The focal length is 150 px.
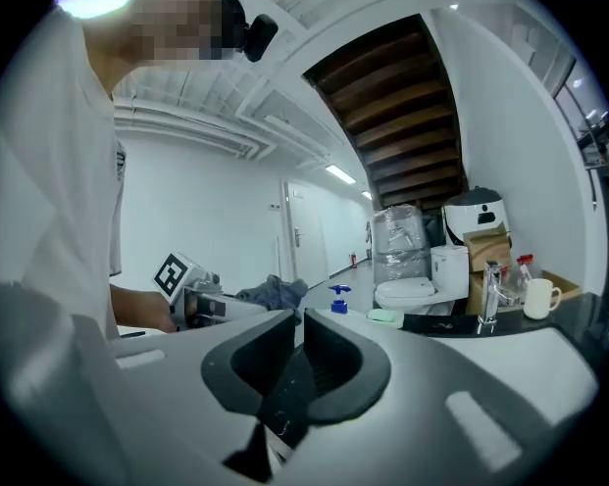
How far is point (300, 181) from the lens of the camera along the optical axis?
270.4 centimetres

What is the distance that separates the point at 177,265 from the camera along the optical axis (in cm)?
18.2

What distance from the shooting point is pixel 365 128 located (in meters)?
1.358

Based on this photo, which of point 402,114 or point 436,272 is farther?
point 402,114

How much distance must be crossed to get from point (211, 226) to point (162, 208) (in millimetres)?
565

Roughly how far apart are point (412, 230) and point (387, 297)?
64.4 cm

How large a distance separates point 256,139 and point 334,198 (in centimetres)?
239.7

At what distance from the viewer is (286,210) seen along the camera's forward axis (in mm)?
2365

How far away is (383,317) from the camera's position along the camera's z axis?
0.425 meters

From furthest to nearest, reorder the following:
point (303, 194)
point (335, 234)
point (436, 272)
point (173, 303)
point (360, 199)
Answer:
point (360, 199), point (335, 234), point (303, 194), point (436, 272), point (173, 303)

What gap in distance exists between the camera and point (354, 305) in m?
2.012

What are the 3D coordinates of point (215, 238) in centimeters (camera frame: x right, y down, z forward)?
(-101.3, -4.3, 153.2)

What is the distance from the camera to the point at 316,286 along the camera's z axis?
274.0 cm

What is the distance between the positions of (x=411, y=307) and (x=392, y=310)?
5.04 inches

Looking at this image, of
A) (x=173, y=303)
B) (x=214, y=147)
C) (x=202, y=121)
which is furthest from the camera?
(x=214, y=147)

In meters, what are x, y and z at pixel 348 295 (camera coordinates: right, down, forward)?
(0.723, 0.862, 2.332)

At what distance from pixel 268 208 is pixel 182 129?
4.988ft

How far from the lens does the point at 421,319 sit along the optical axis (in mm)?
387

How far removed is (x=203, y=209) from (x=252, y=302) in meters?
1.694

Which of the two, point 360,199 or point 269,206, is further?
point 360,199

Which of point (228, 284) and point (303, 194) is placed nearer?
point (228, 284)

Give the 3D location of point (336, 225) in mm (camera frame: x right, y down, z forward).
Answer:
(773, -407, 3489)

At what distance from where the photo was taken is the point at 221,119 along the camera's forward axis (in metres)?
1.167
